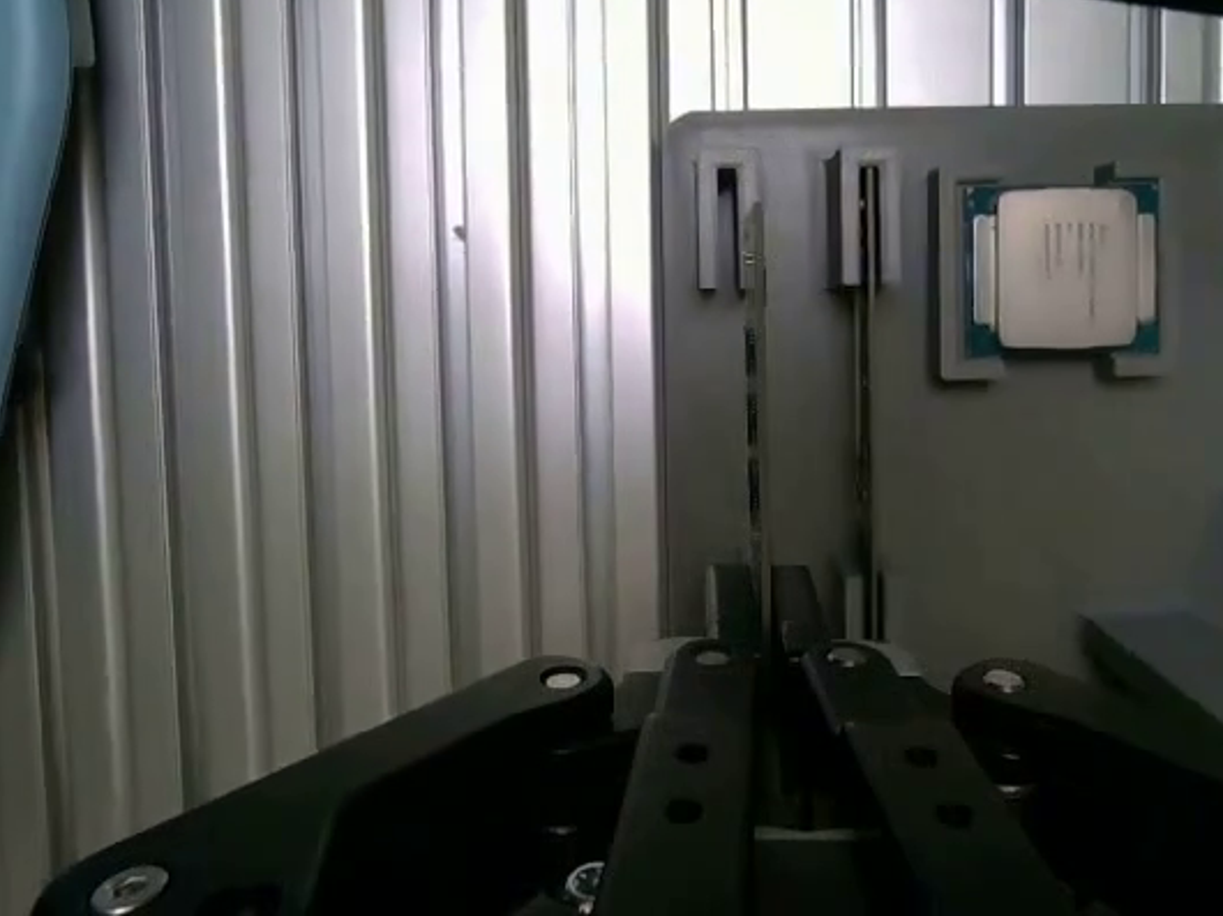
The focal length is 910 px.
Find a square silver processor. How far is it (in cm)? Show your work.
Position in the image: (1064, 257)
Edge pixels: (974, 268), (1157, 268)
Apparent span = 1157 − 974 = 183 px
True span ≈ 4.9 cm
Distance = focal length × true span ÷ apparent span = 910 × 4.9 ÷ 183 = 24.4 cm
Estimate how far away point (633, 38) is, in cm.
25.6
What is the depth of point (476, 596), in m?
0.263
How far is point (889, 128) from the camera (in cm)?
25.1
